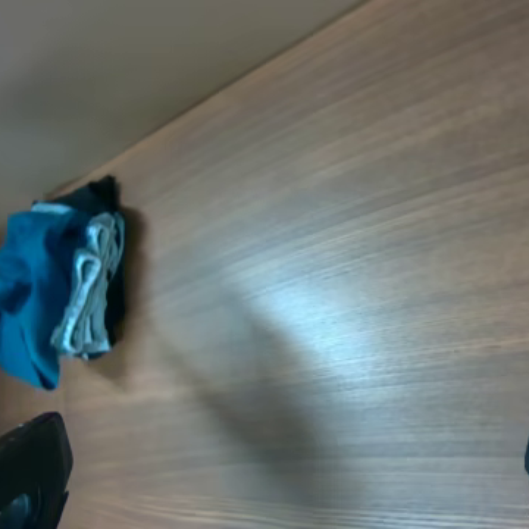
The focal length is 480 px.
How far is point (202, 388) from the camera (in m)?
0.578
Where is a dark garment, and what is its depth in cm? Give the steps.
Pixel: (21, 287)
Opposite edges: (6, 370), (37, 213)
Apparent size = √((37 − 6)² + (370 − 213)²) = 160 px
Physical size ≈ 22.2 cm
Distance from the camera = focal length × physical size / apparent size = 480 × 22.2 / 160 = 66.6 cm
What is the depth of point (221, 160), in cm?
61.0
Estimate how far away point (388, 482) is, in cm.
43.3
